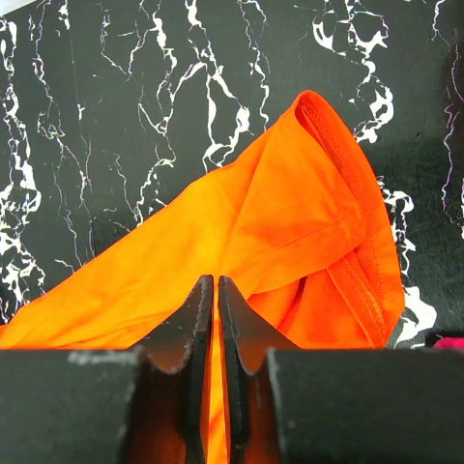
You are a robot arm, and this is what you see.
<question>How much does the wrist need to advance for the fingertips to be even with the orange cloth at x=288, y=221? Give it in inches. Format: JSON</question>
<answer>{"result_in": 3.8}</answer>
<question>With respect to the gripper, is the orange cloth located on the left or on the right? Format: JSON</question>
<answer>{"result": "right"}</answer>
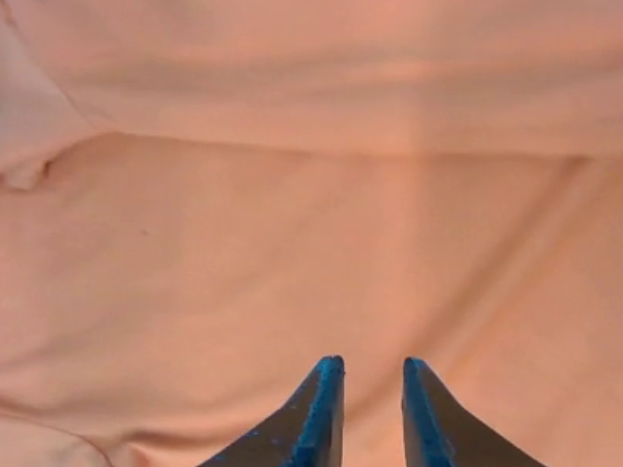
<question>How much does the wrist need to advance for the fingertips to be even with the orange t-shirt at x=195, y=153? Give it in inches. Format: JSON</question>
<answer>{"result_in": 6.6}</answer>
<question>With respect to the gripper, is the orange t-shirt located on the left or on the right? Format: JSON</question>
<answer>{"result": "left"}</answer>
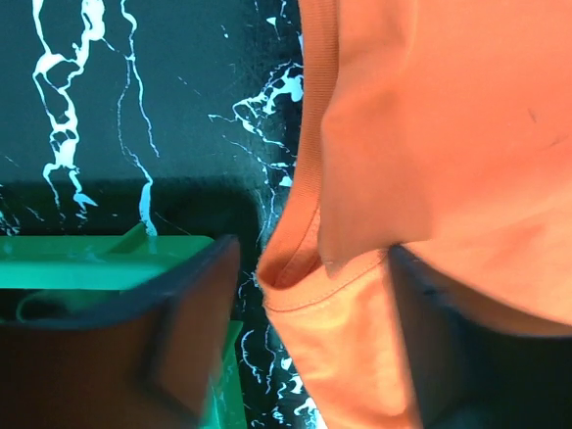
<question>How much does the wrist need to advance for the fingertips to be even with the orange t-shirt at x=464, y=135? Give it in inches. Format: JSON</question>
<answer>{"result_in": 1.3}</answer>
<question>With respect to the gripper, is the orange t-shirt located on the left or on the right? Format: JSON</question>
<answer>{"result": "right"}</answer>
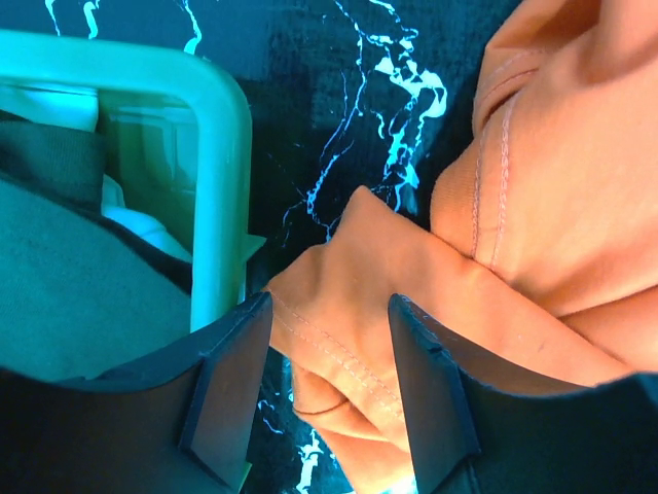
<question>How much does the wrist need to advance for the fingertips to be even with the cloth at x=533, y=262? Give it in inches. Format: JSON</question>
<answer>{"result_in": 0.5}</answer>
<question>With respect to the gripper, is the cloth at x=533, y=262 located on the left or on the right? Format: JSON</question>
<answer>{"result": "right"}</answer>
